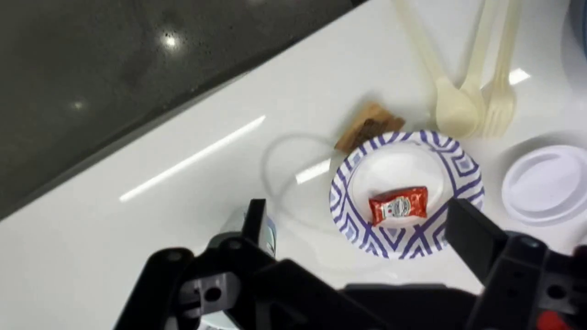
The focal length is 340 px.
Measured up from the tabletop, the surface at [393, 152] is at 0 millimeters.
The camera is 326 millimeters above the tabletop.
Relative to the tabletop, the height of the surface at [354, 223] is 22 millimeters.
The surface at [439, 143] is 23 millimeters above the tabletop.
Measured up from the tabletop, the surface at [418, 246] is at 27 millimeters.
